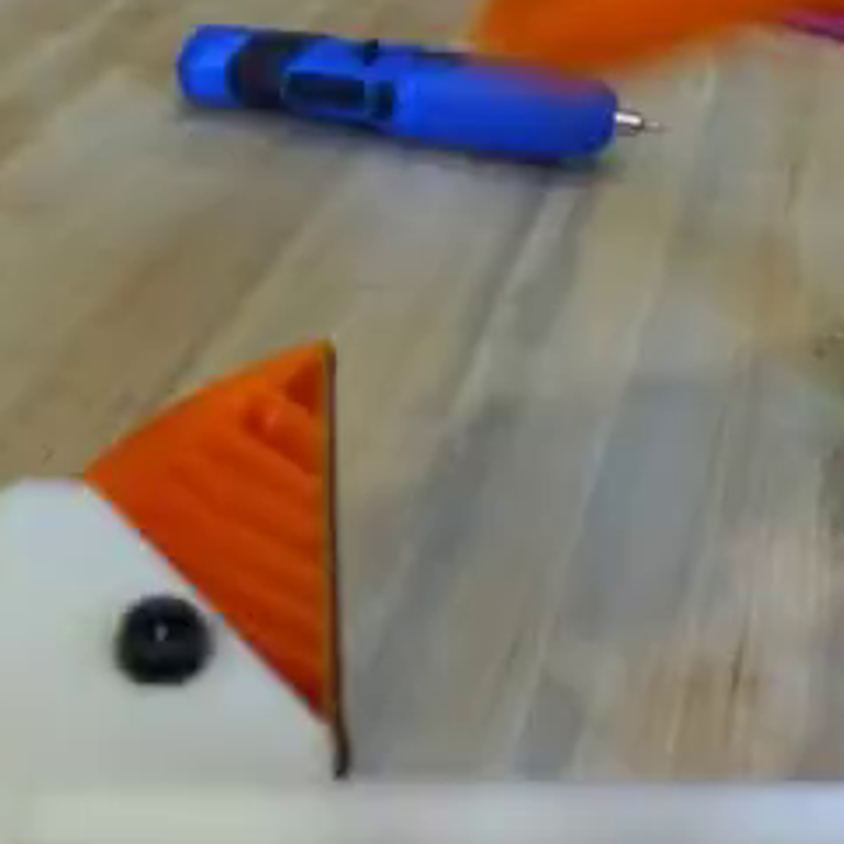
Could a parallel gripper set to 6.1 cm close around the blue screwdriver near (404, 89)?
Yes
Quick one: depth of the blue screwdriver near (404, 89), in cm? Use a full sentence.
The range from the camera to the blue screwdriver near (404, 89) is 58.2 cm.
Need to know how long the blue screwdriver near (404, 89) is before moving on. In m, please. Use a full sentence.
The object referred to as the blue screwdriver near (404, 89) is roughly 0.208 m long.
